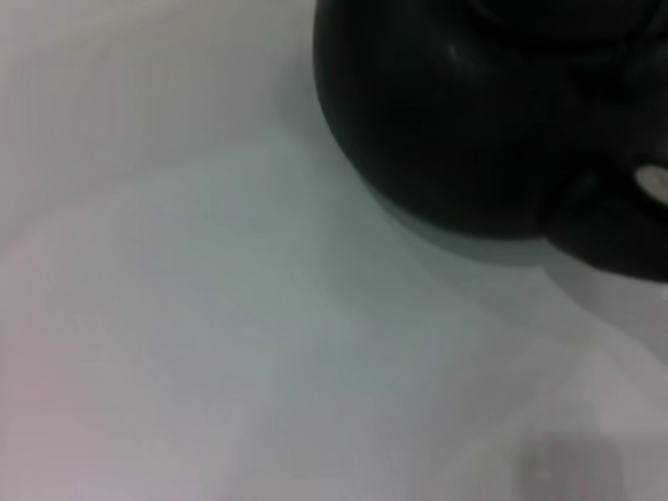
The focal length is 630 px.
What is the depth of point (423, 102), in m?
0.176
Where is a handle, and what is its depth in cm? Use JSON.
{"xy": [609, 218], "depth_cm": 16.5}
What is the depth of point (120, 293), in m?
0.216
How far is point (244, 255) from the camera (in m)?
0.224
